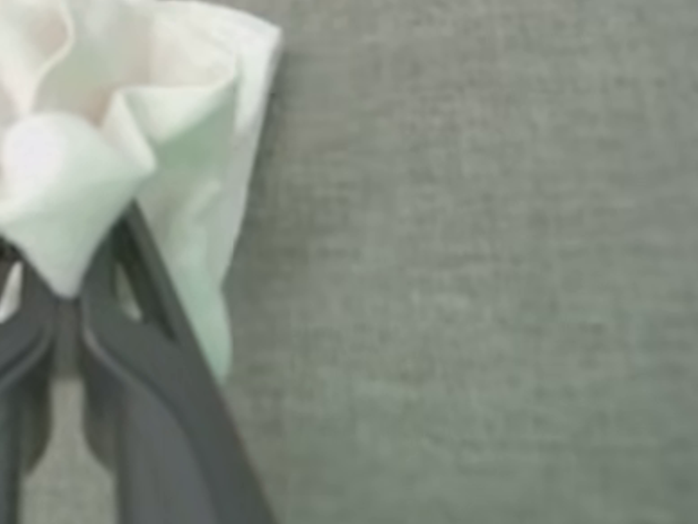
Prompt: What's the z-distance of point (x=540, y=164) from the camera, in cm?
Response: Approx. 15.6 centimeters.

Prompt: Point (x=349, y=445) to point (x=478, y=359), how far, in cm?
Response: Approx. 2.3 centimeters.

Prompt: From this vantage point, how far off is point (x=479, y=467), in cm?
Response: Approx. 14.0 centimeters.

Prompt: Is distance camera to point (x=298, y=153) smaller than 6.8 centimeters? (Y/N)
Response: N.

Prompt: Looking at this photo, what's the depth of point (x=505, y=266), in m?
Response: Approx. 0.150 meters.

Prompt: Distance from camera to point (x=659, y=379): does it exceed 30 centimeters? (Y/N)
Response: N.

